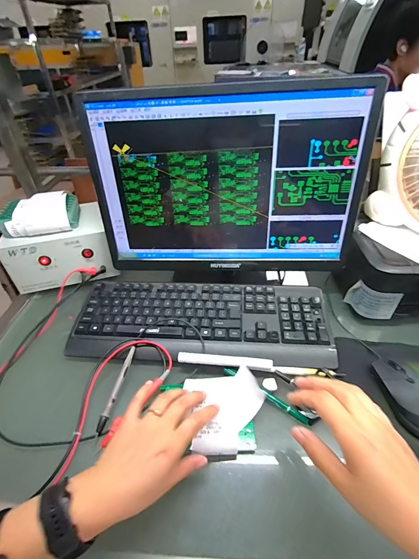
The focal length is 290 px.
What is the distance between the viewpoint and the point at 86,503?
0.256 metres

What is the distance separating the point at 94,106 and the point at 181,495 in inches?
20.94

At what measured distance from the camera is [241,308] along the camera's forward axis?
0.506 metres

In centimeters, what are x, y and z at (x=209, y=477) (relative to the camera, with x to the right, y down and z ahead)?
(0.0, 23.8, 34.6)

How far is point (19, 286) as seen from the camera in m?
0.584

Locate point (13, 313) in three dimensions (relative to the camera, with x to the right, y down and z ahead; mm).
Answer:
(-392, 67, 578)

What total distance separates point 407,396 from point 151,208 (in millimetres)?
471

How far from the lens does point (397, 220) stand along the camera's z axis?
1.656 ft

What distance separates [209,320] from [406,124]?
1.413ft

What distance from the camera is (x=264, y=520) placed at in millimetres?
324

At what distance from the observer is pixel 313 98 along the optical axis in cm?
40.6

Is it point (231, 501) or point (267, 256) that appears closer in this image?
point (231, 501)

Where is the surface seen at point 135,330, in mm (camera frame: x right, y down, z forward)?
(-125, 85, 487)

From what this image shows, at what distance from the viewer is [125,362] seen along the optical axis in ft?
1.478

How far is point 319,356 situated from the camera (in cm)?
44.9

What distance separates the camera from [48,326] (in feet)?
1.761

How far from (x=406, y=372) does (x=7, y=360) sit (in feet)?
2.020

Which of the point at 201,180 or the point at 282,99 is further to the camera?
the point at 201,180

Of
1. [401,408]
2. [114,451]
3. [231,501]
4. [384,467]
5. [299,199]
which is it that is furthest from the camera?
[299,199]

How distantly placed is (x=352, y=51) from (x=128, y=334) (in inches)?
92.72

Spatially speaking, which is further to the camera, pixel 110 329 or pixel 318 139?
pixel 110 329

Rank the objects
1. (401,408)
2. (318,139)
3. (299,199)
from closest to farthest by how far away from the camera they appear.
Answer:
1. (401,408)
2. (318,139)
3. (299,199)

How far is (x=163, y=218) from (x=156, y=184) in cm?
5.8
